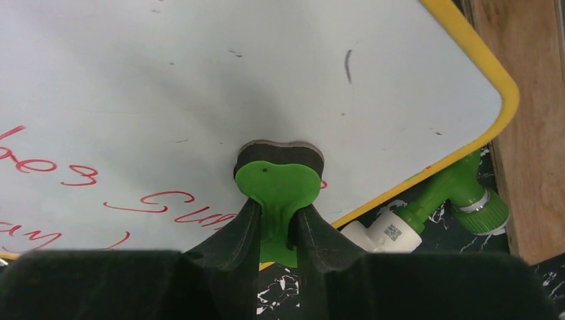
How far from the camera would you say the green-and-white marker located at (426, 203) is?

around 23.7cm

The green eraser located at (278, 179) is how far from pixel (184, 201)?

around 6.8cm

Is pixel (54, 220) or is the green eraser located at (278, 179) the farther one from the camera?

pixel (54, 220)

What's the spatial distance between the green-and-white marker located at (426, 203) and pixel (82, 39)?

around 24.5cm

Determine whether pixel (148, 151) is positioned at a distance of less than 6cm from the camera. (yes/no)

no

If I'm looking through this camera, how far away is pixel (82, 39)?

around 9.2cm

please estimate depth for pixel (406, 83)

around 10.8cm

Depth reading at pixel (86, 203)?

around 15.7cm

